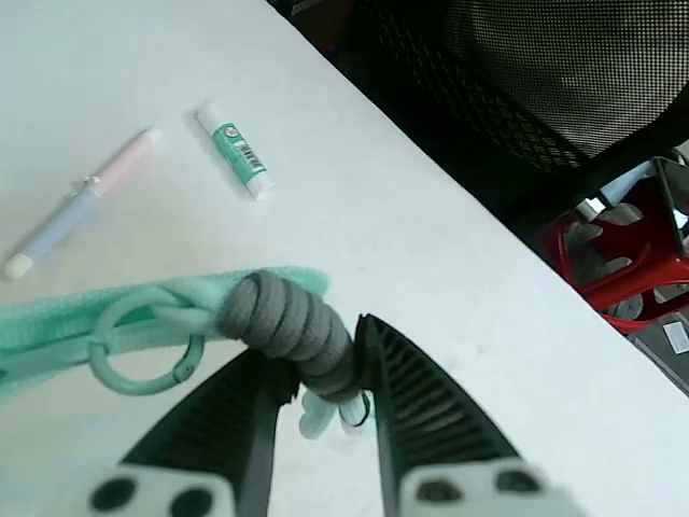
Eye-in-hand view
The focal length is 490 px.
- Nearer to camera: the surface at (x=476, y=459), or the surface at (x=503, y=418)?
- The surface at (x=476, y=459)
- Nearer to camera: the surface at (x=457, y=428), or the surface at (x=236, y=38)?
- The surface at (x=457, y=428)
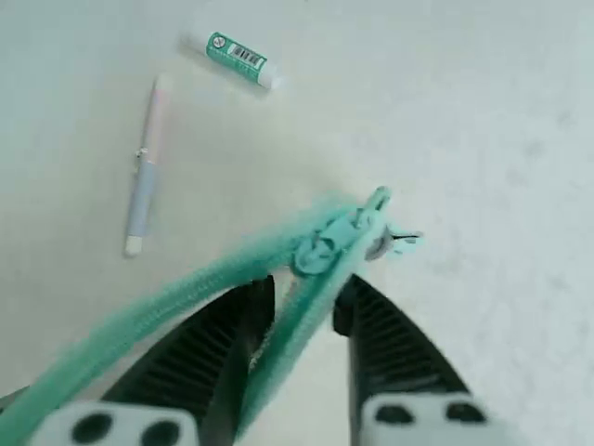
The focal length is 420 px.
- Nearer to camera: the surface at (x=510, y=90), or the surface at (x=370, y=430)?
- The surface at (x=370, y=430)
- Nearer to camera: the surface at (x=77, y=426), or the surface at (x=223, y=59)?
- The surface at (x=77, y=426)
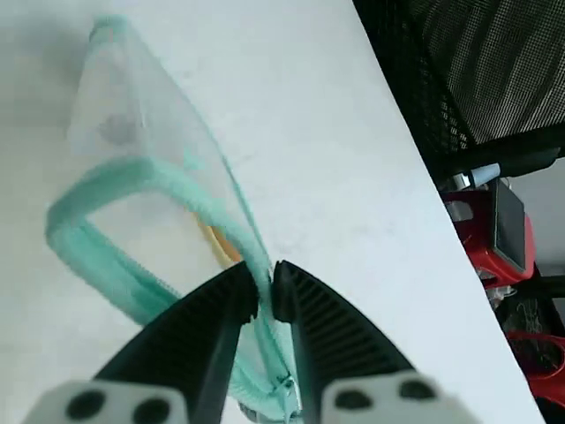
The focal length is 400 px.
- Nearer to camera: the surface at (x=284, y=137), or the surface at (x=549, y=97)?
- The surface at (x=284, y=137)
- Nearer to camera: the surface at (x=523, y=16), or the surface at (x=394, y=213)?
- The surface at (x=394, y=213)
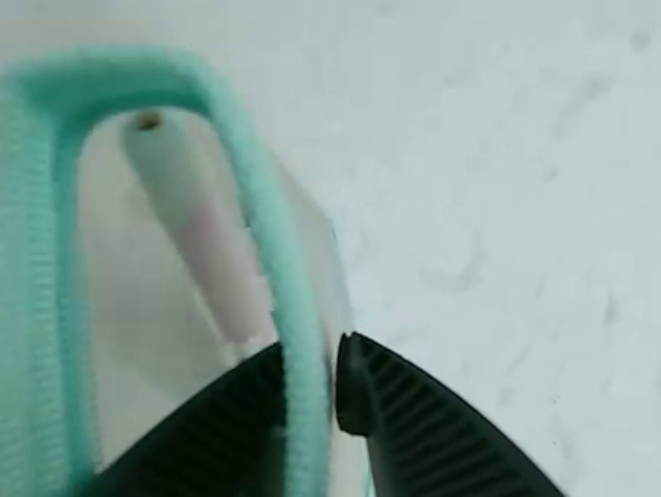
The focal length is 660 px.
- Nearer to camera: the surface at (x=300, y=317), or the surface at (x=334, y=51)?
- The surface at (x=300, y=317)
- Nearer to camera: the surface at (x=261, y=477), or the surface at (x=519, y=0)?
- The surface at (x=261, y=477)
